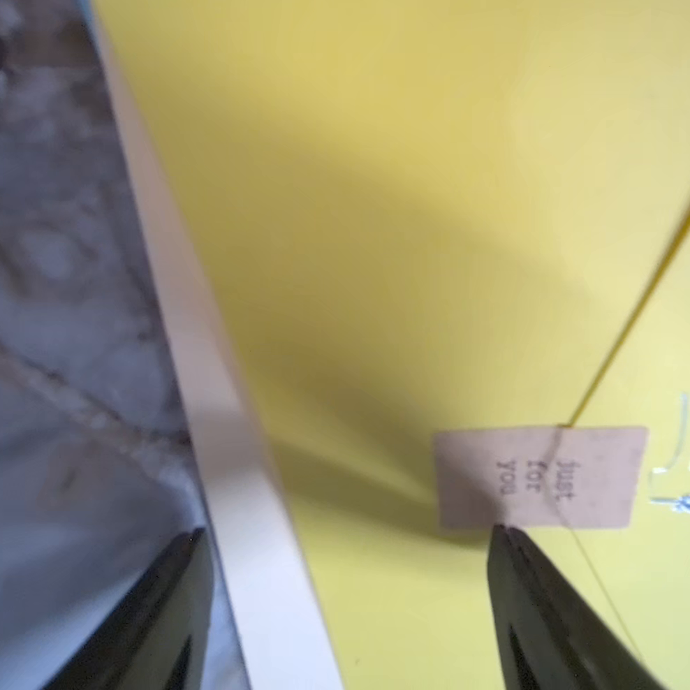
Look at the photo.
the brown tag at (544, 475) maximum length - 44 millimeters
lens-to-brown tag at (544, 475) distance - 103 millimeters
